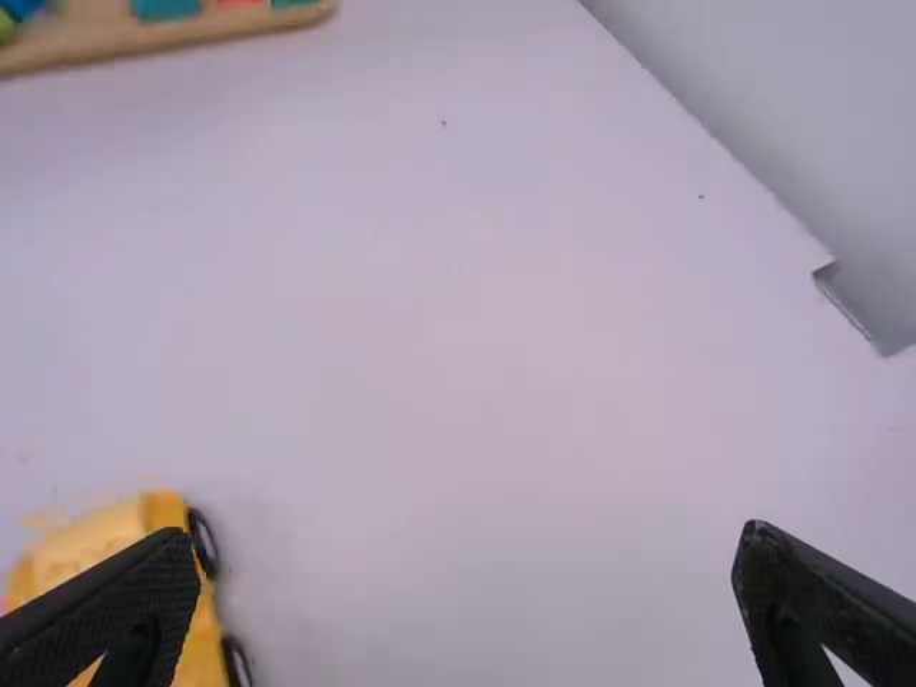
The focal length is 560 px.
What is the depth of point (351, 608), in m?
0.22
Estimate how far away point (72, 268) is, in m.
0.27
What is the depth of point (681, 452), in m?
0.27
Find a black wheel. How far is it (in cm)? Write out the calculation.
Position in the image: (202, 536)
Opposite edges: (192, 507), (216, 577)
Span in the image = √((216 − 192)² + (577 − 507)²) = 74 px
Real span ≈ 2.7 cm
Depth = focal length × real span / span in the image = 560 × 2.7 / 74 = 20.4 cm
